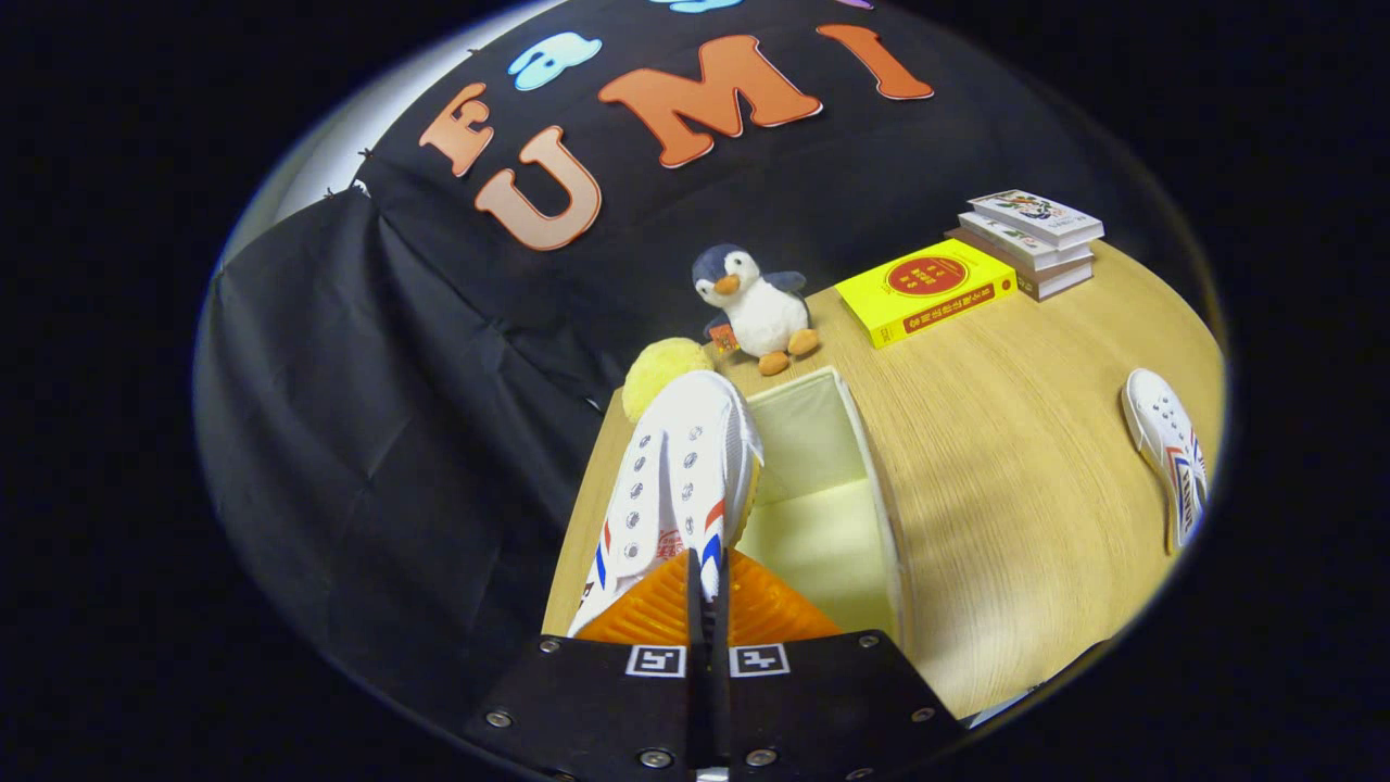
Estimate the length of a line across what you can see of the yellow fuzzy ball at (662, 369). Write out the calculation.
True size: about 15.1 cm
Opposite edges: (622, 397), (699, 345)
Size in pixels = sqrt((699 - 622)^2 + (397 - 345)^2) = 93 px
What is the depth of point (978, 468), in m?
0.26
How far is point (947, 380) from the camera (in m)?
0.34
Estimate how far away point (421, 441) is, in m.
0.66
